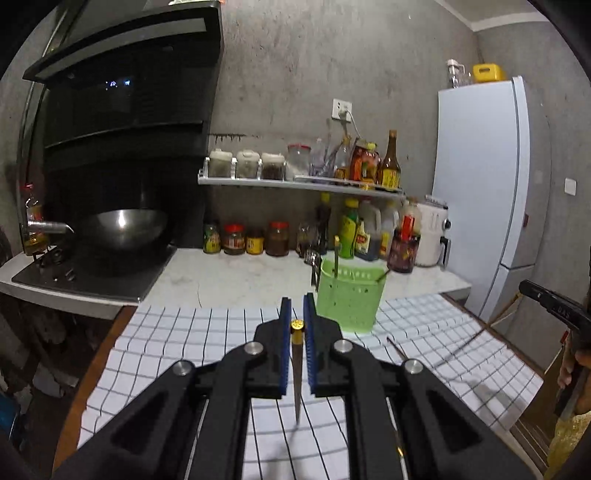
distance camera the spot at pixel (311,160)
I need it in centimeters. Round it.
It's 79 centimeters away.
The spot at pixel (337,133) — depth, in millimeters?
The spot at pixel (337,133) sits about 849 millimeters away.
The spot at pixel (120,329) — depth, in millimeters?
It's 359 millimeters away.
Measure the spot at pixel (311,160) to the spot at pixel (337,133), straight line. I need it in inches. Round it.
approx 8 inches
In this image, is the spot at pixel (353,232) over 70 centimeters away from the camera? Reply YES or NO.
YES.
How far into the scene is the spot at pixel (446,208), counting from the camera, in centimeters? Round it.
I'd estimate 83 centimeters.
